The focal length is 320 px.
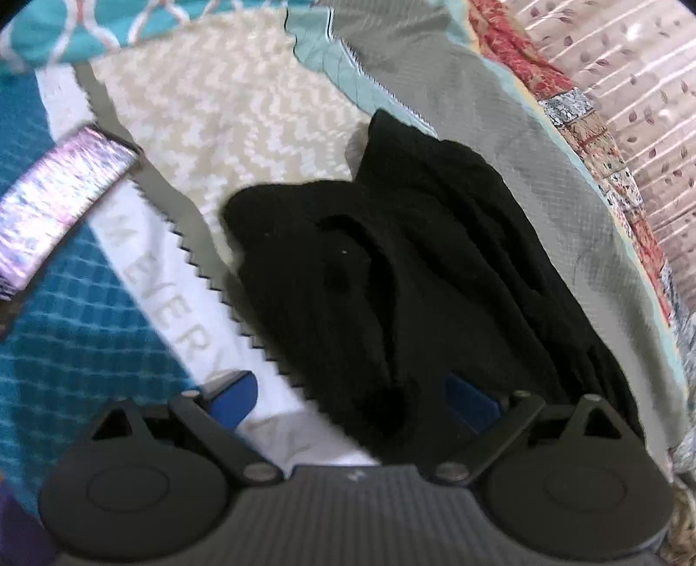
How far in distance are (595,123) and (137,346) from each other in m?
1.059

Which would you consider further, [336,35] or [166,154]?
[336,35]

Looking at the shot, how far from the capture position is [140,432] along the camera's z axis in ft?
0.215

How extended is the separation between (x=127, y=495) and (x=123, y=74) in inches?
13.99

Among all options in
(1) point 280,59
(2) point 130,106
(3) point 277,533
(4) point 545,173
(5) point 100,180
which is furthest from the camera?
(4) point 545,173

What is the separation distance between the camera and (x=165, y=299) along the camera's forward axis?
15.1 centimetres

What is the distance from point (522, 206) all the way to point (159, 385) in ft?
1.645

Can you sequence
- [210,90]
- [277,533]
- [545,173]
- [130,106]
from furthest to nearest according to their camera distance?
[545,173] → [210,90] → [130,106] → [277,533]

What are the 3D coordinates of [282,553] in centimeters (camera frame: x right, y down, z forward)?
(-1.1, 3.9, 3.7)

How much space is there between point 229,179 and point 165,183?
0.048 metres

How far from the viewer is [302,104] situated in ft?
0.996

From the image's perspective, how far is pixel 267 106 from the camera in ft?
0.893

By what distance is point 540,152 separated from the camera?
1.457ft

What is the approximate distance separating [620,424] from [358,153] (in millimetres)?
309

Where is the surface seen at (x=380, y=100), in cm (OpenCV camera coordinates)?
(3.3, -27.4, 38.7)

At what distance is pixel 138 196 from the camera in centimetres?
17.0

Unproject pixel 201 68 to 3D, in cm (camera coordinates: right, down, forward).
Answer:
(-16.4, -24.4, 24.8)

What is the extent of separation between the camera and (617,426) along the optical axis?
0.065 metres

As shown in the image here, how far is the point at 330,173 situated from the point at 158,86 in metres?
0.196

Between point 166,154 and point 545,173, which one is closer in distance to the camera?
point 166,154

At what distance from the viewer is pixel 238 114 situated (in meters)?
0.246

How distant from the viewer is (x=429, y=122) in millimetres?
415

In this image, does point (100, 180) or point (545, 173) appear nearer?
point (100, 180)
